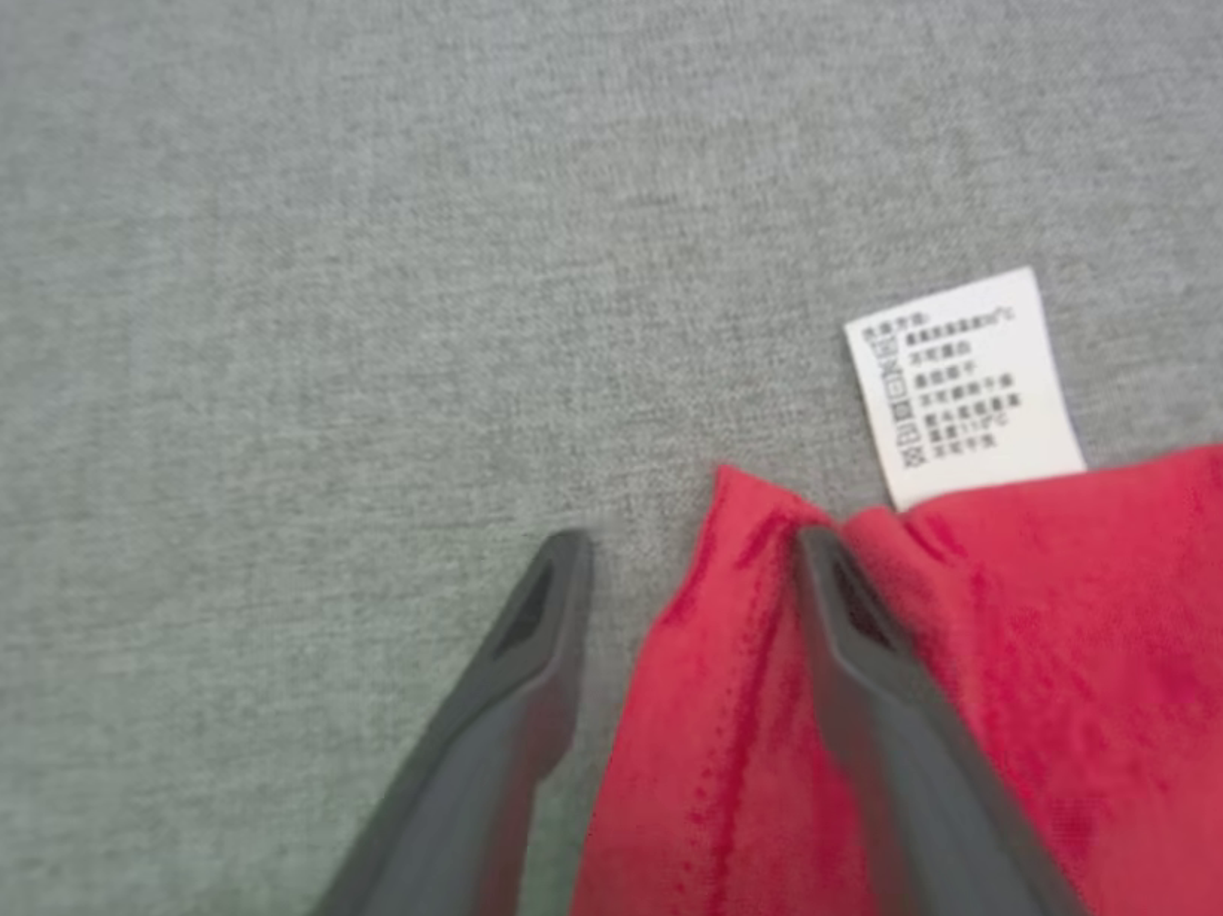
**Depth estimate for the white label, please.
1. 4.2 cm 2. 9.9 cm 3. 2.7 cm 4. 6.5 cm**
2. 9.9 cm

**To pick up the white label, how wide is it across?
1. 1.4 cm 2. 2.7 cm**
2. 2.7 cm

